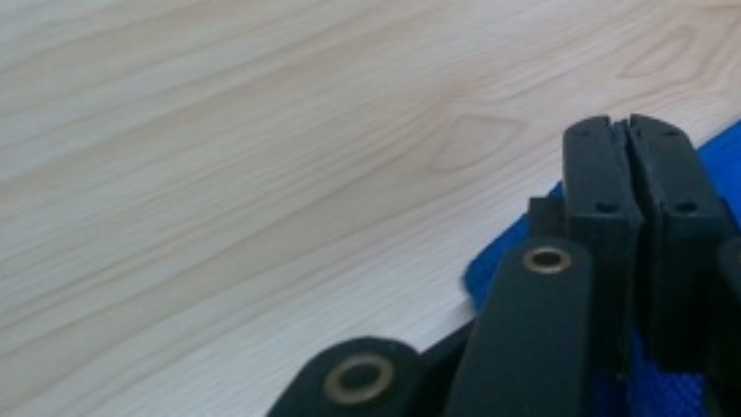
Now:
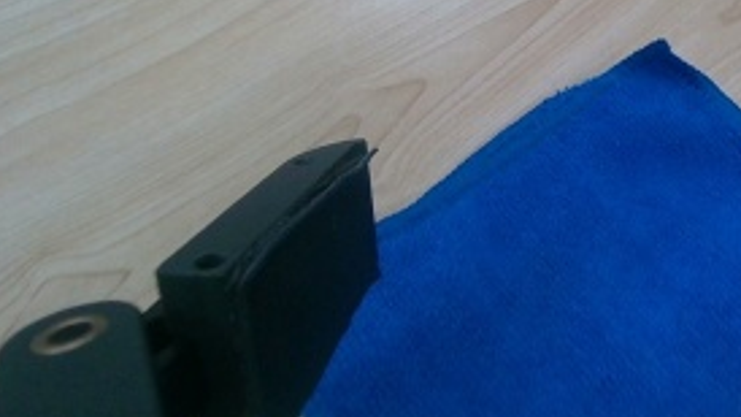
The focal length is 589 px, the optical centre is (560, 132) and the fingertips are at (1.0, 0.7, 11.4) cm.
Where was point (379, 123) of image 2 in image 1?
[712, 35]
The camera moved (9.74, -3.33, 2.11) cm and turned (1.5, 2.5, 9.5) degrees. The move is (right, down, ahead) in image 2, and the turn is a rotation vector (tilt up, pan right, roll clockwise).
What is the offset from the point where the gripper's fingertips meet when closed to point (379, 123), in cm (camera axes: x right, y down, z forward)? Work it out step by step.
Match in image 1: (712, 35)
Lens distortion: small
Corrected for the turn = (712, 35) rotated by (-1.5, -2.5, -9.5) degrees = (668, 30)
Disparity in x = 668 - 379 = 289 px
Pixels from centre = 668 - 560 = 108 px
Depth = (focal length * move right - pixels from centre * move ahead) / disparity = (589 * 9.74 - 108 * 2.11) / 289 = (5736.86 - 227.88) / 289 = 5508.98 / 289 = 19.1 cm
Right of the camera = (x - centre x) * depth / focal length = (379 - 560) * 19.1 / 589 = -5.9 cm
Down from the camera = (y - centre y) * depth / focal length = (123 - 132) * 19.1 / 589 = -0.3 cm
Offset = (right, down, depth) - fingertips = (-5.9, -0.3, 19.1) - (1.0, 0.7, 11.4) = (-6.9, -1.0, 7.7) cm
Between the fingers? no
